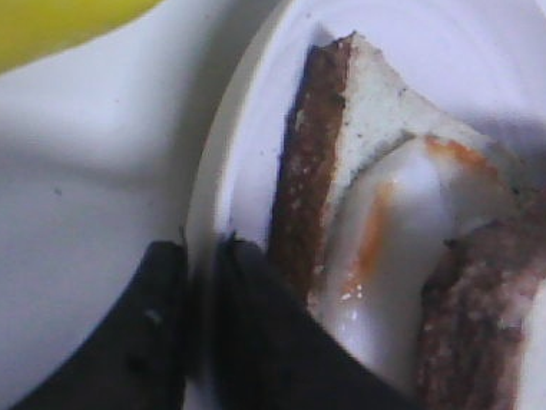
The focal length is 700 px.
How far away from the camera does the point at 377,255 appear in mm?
164

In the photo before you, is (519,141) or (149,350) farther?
(519,141)

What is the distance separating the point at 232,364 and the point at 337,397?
3.1 centimetres

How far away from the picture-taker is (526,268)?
0.536 ft

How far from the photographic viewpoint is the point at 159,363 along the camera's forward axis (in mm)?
84

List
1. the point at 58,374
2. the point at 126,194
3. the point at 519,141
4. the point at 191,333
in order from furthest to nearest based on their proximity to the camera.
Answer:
the point at 519,141 > the point at 126,194 > the point at 191,333 > the point at 58,374

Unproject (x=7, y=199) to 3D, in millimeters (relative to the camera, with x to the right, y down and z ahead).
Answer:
(-50, -1, 129)

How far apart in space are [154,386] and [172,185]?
0.09m

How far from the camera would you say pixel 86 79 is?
14.1cm

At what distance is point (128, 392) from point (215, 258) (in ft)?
0.15

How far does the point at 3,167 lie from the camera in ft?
0.42

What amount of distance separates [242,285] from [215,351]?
2.0 centimetres

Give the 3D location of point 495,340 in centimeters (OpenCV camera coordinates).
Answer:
(4.6, 2.8, 15.9)

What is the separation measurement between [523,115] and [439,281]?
10.2 centimetres

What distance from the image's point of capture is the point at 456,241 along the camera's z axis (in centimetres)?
17.9

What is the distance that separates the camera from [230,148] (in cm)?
12.5

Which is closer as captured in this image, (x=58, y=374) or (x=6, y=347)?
(x=58, y=374)

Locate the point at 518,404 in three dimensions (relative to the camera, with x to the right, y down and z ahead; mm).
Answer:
(51, 42, 162)

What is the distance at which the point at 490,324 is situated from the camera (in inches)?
6.27

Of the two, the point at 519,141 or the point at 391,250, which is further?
the point at 519,141

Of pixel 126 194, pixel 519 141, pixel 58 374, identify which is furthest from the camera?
pixel 519 141

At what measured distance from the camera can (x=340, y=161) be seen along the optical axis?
16.5 centimetres
